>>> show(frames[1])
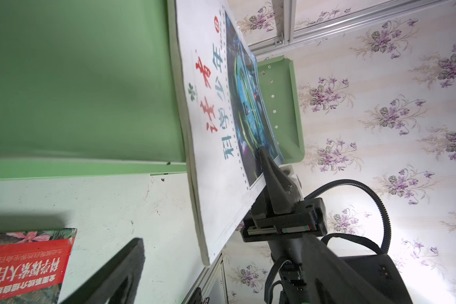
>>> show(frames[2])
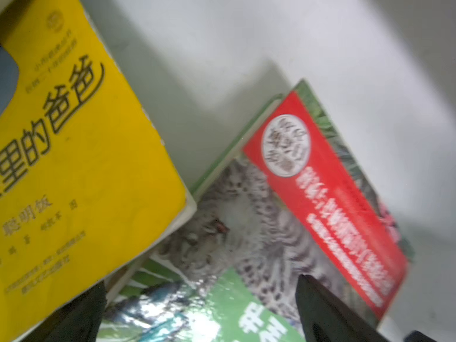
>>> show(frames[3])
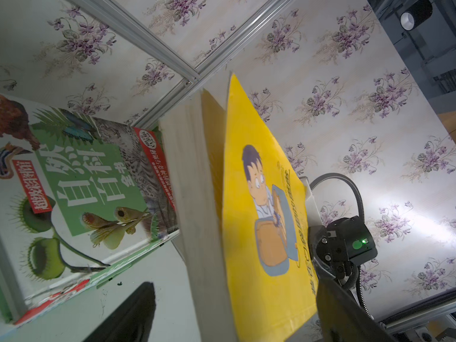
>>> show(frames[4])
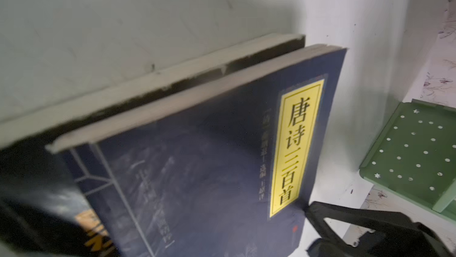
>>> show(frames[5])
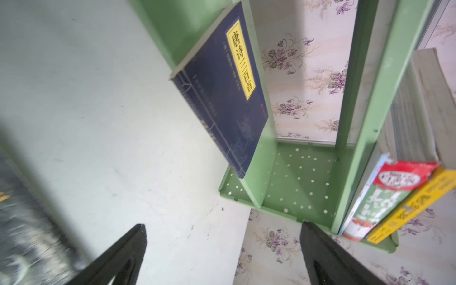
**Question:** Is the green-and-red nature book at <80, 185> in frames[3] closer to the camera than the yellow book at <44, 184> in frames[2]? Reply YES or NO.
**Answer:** NO

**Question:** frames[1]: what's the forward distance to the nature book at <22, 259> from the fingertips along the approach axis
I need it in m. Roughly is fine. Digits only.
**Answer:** 0.06

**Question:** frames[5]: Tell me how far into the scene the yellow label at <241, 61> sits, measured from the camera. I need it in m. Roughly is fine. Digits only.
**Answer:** 0.22

